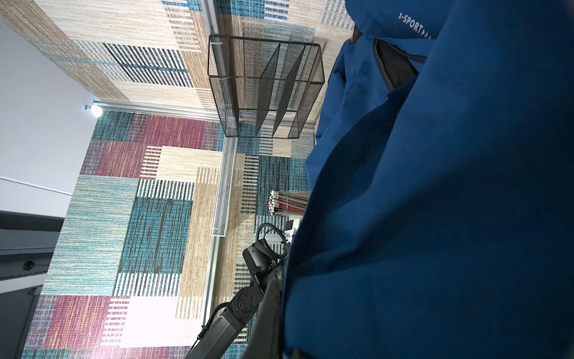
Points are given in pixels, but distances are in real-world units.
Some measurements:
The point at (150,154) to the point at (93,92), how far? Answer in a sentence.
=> In the real scene, the point at (150,154) and the point at (93,92) are separated by 307 mm, point to point.
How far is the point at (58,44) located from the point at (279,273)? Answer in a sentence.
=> From the point at (58,44) to the point at (279,273) it is 886 mm.
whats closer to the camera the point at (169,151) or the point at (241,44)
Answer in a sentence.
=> From the camera's viewpoint, the closer of the point at (169,151) and the point at (241,44) is the point at (241,44).
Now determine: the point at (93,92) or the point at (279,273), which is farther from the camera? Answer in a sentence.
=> When the point at (93,92) and the point at (279,273) are compared by camera distance, the farther is the point at (93,92).
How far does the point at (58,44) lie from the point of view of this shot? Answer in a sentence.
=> The z-distance from the camera to the point at (58,44) is 599 mm.
